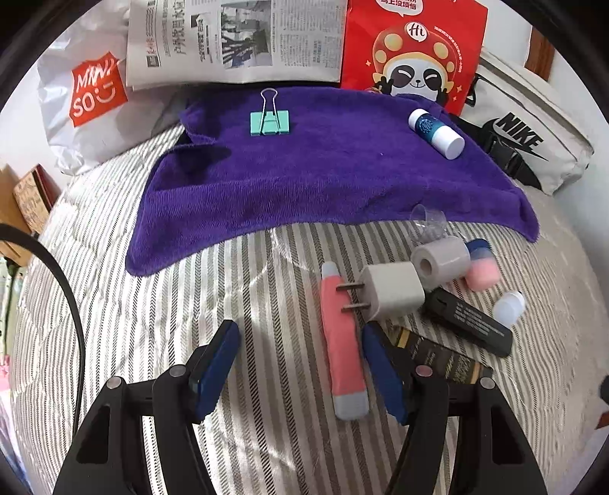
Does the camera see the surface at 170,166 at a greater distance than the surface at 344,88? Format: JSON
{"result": false}
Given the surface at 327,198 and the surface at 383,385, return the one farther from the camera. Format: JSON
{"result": "surface at 327,198"}
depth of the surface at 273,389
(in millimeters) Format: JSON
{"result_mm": 106}
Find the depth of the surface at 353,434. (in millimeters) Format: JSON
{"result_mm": 93}
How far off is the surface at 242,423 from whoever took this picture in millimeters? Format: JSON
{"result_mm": 95}
